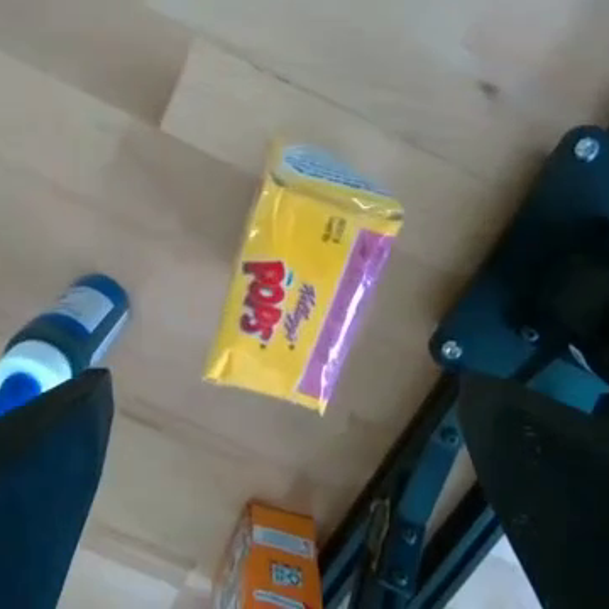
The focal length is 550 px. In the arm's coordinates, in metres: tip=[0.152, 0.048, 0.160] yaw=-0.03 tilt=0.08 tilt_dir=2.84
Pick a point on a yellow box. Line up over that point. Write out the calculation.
Yellow box: pixel (305, 278)
Spot straight below the gripper: (290, 307)
Offset right in the picture ≈ 0.004 m
Offset up in the picture ≈ 0.009 m
Picture right, in the arm's axes = (cos(yaw), sin(yaw)) = (cos(-0.03), sin(-0.03)) = (1.000, -0.030)
Picture up, in the arm's axes = (-sin(yaw), cos(yaw)) = (0.030, 1.000)
Move = offset right × picture right + offset up × picture up = 0.004 × (1.000, -0.030) + 0.009 × (0.030, 1.000) = (0.004, 0.009) m
Target = tip + move = (0.152, 0.048) + (0.004, 0.009) = (0.156, 0.057) m
Distance to move = √(0.004² + 0.009²) = 0.010 m
Lined up before the move (within 0.02 m)? 0.010 < 0.02, so yes
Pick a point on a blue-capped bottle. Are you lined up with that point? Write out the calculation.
Blue-capped bottle: pixel (54, 345)
Spot straight below the gripper: (290, 307)
Offset right in the picture ≈ -0.091 m
Offset up in the picture ≈ -0.035 m
Picture right, in the arm's axes = (cos(yaw), sin(yaw)) = (cos(-0.03), sin(-0.03)) = (1.000, -0.030)
Picture up, in the arm's axes = (-sin(yaw), cos(yaw)) = (0.030, 1.000)
Move = offset right × picture right + offset up × picture up = -0.091 × (1.000, -0.030) + (-0.035) × (0.030, 1.000) = (-0.092, -0.032) m
Target = tip + move = (0.152, 0.048) + (-0.092, -0.032) = (0.060, 0.016) m
Distance to move = √((-0.092)² + (-0.032)²) = 0.097 m
Lined up (within 0.02 m)? 0.097 ≥ 0.02, so no
